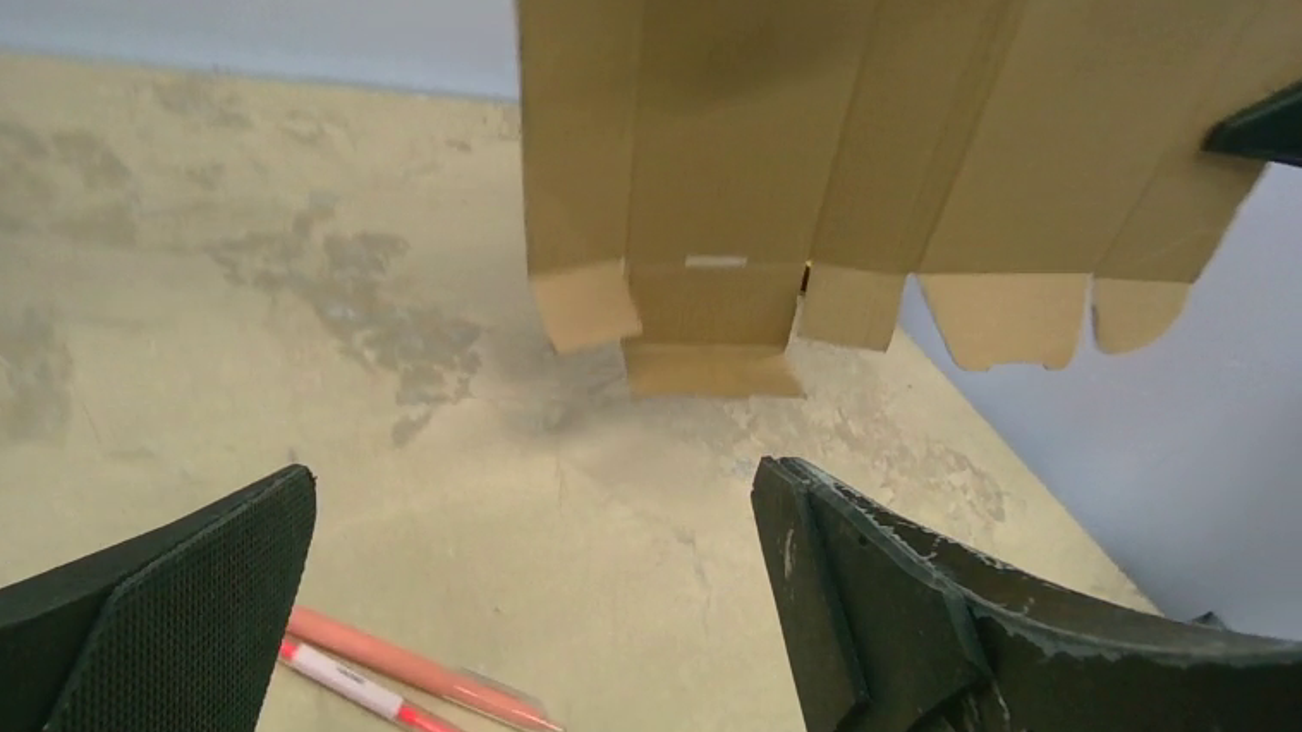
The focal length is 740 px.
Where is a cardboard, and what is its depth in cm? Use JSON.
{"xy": [859, 107], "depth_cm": 29.6}
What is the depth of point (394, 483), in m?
0.384
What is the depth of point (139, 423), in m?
0.344
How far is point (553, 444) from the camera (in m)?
0.452
